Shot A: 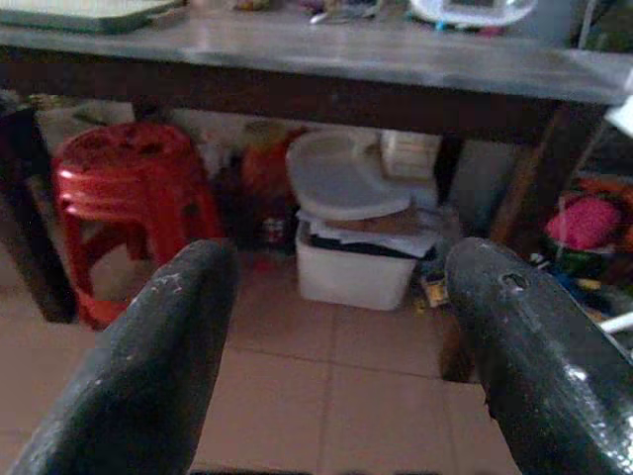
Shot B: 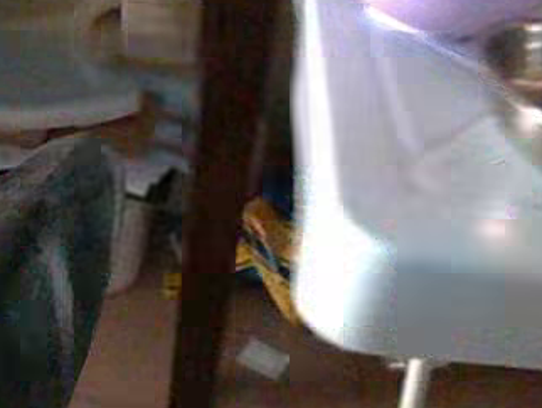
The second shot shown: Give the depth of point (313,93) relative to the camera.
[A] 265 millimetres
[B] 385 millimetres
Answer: A
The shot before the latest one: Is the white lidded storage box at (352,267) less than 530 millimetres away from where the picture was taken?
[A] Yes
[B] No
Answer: B
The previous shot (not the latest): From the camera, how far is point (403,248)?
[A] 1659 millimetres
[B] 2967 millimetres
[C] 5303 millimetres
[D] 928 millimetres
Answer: D
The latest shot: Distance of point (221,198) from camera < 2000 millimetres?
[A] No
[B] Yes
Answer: B
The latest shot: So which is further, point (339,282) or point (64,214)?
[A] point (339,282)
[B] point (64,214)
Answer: A
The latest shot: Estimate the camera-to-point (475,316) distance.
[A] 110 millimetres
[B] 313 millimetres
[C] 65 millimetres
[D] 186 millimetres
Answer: D
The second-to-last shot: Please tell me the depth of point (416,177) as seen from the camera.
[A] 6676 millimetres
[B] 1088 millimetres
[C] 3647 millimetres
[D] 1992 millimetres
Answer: B
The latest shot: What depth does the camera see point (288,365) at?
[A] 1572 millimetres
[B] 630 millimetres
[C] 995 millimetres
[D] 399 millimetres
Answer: C
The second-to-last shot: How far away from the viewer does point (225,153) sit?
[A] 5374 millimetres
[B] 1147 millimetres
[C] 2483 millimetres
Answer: B
